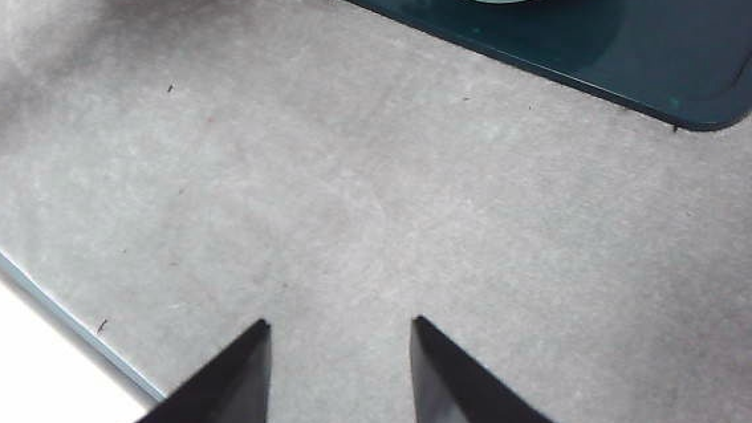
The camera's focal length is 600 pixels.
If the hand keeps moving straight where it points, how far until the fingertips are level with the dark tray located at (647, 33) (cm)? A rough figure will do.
Still 21 centimeters.
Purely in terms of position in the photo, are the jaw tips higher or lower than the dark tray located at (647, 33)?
The jaw tips are lower in the photo.
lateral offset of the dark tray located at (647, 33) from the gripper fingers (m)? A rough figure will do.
Maybe 0.16 meters to the right.
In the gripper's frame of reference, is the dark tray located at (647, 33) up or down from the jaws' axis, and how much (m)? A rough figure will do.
It's 0.04 meters up.
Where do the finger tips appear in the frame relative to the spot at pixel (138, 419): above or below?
The finger tips appear above the spot at pixel (138, 419) in the frame.
